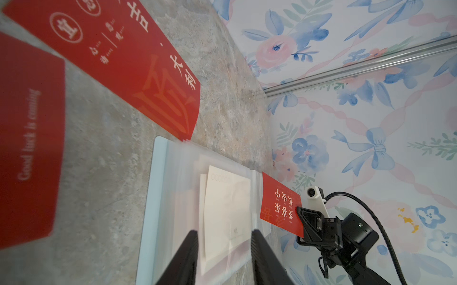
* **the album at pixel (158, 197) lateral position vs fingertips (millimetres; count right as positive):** -59
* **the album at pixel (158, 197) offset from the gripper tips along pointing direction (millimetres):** 45
